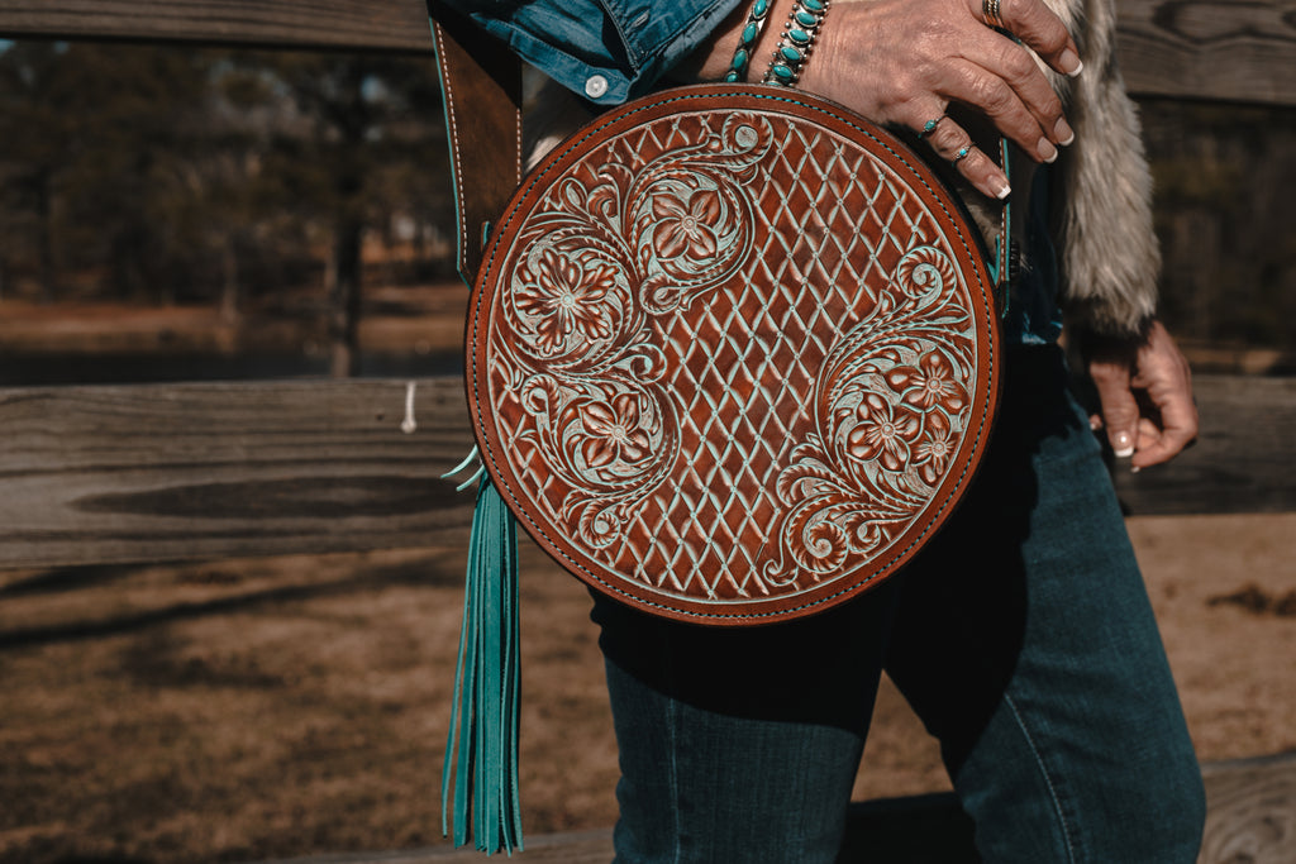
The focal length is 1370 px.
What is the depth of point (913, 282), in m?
0.598
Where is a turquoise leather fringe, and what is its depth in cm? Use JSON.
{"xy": [487, 690], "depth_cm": 69.4}
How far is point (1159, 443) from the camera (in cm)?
85.8
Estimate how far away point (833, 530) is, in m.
0.603
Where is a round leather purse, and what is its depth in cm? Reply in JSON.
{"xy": [732, 353], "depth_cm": 60.7}
